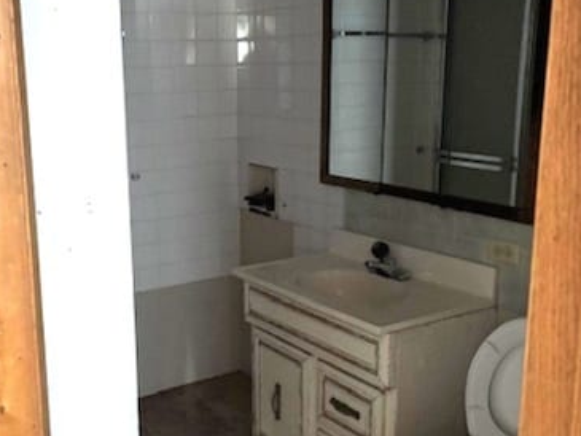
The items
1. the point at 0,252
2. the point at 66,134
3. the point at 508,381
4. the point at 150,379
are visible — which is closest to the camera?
the point at 0,252

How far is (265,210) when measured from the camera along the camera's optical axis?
11.5 feet

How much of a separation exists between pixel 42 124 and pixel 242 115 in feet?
6.10

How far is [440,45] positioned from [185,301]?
175 cm

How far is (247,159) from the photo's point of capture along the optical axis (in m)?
3.59

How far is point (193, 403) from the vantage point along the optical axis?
11.4 ft

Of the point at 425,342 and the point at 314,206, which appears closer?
the point at 425,342

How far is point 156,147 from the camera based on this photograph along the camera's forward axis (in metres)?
3.39

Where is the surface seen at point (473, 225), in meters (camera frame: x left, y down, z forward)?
(-0.61, 0.03, 2.54)

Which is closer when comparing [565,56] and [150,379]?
[565,56]

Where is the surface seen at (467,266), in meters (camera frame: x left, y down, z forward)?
(-0.60, 0.17, 2.56)

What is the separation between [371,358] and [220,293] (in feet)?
4.80

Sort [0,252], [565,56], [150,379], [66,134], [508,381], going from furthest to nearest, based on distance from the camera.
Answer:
[150,379] > [508,381] > [66,134] > [0,252] > [565,56]

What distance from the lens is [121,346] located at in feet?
6.46

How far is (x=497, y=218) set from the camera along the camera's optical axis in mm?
2434

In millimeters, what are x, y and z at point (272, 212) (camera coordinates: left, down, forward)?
(86, -26, 3473)

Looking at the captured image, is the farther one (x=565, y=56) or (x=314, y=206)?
(x=314, y=206)

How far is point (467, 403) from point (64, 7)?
158cm

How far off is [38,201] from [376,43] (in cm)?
155

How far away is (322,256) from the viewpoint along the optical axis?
3074mm

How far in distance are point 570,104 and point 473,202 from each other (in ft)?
5.88

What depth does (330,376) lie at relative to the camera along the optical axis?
256 cm

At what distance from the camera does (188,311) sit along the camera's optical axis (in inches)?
142
